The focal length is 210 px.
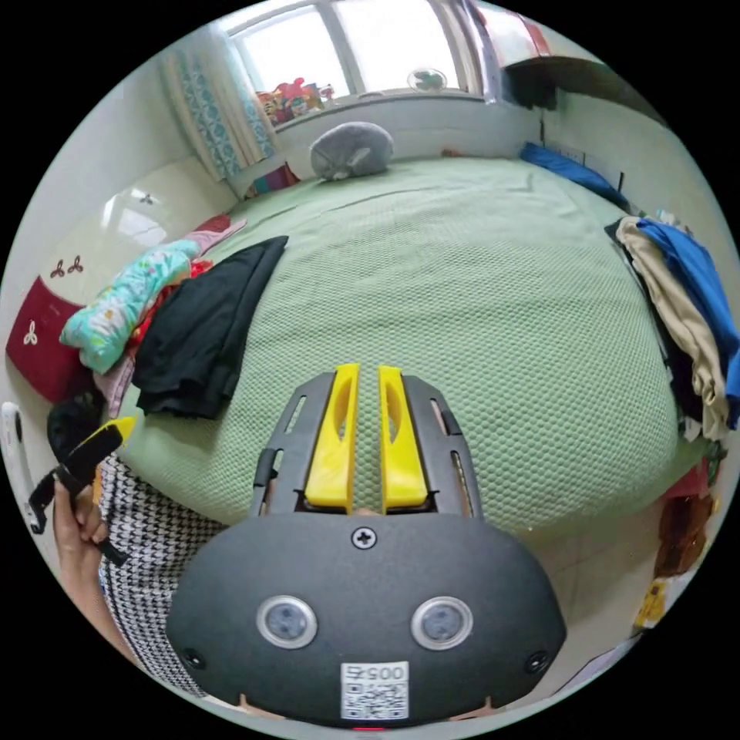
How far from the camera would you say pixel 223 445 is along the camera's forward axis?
0.715ft

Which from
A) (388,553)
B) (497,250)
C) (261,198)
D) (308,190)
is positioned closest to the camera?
(388,553)

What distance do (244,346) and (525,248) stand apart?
1.426 ft

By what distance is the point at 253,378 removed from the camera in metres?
0.247

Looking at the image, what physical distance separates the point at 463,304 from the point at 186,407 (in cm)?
35.3

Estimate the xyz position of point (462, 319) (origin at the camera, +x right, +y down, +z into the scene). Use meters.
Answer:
(0.094, -0.057, 0.211)

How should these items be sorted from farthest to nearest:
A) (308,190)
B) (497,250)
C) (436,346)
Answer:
(308,190) → (497,250) → (436,346)

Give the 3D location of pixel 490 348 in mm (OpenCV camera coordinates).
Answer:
(113, -24, 188)

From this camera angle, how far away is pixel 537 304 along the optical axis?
19.2cm

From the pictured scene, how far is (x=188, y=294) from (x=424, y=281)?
45.1 centimetres

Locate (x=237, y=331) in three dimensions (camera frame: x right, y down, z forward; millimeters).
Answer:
(-188, -59, 262)

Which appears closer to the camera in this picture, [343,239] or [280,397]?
[280,397]

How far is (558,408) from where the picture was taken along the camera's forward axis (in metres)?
0.143

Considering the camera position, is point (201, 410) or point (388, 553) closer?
point (388, 553)

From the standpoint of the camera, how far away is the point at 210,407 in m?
0.214

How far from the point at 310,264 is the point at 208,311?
0.189m

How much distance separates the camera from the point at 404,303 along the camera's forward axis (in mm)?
241

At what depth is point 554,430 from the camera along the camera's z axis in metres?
0.137

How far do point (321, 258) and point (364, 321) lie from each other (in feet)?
0.599

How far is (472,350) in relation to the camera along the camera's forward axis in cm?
19.2

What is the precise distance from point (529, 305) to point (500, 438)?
15.3 centimetres

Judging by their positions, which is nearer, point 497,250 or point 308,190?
point 497,250

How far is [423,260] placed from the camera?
270mm
